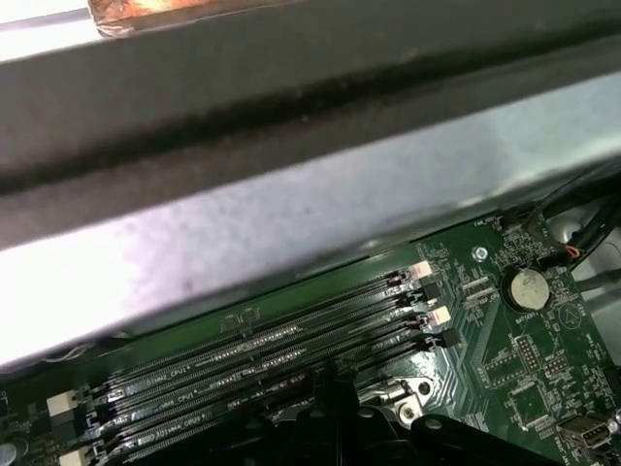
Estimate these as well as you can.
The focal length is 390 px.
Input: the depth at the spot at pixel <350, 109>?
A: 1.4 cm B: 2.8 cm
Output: B
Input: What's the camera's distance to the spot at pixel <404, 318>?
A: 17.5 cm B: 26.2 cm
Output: A
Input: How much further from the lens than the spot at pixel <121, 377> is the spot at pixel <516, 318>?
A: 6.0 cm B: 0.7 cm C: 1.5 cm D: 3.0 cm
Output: D
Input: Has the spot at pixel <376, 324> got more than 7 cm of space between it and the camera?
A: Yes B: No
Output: A
